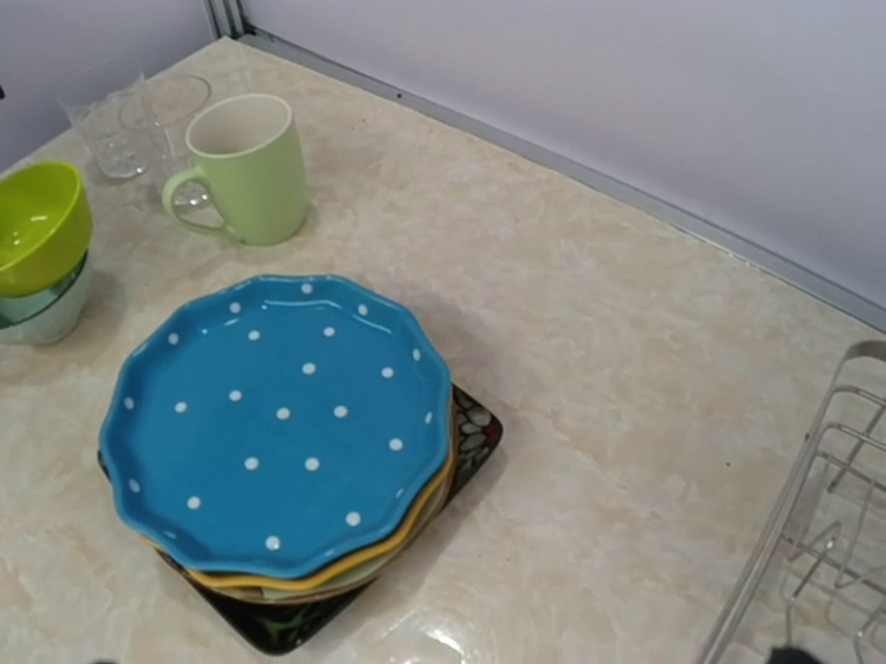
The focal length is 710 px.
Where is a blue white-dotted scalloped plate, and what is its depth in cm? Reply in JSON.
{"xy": [274, 432], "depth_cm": 38.8}
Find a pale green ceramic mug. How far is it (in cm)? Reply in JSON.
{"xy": [244, 187], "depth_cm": 50.2}
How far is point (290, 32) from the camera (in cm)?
80.2
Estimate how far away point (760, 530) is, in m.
0.39
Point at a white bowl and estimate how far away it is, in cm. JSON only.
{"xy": [38, 318], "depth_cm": 45.7}
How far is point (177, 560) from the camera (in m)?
0.33
